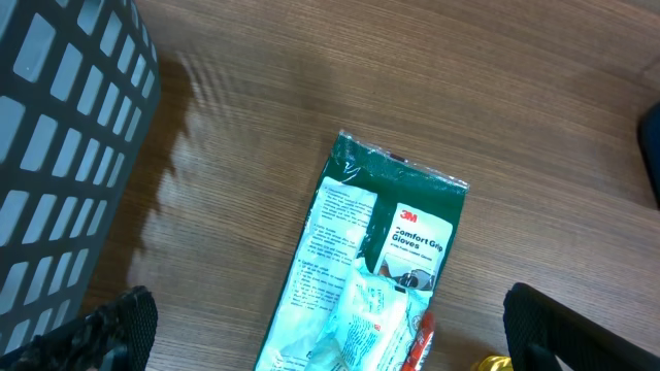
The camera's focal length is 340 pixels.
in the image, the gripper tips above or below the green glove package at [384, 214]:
Below.
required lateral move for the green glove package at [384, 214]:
Right.
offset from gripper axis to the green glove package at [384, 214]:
Right 0.05 m, down 0.08 m.
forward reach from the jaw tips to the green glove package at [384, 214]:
0.19 m.
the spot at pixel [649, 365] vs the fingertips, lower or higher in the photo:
Lower.
